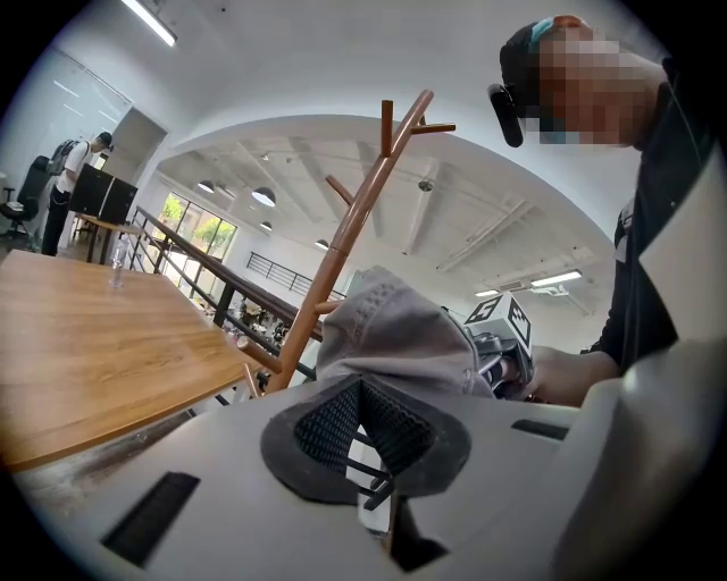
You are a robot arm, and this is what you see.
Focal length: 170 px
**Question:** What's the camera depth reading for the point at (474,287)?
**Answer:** 4.97m

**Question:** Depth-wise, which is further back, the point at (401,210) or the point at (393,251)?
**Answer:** The point at (393,251)

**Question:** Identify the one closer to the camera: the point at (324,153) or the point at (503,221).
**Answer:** The point at (503,221)

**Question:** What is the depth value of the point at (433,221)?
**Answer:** 3.44m

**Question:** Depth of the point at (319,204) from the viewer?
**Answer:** 4.74m

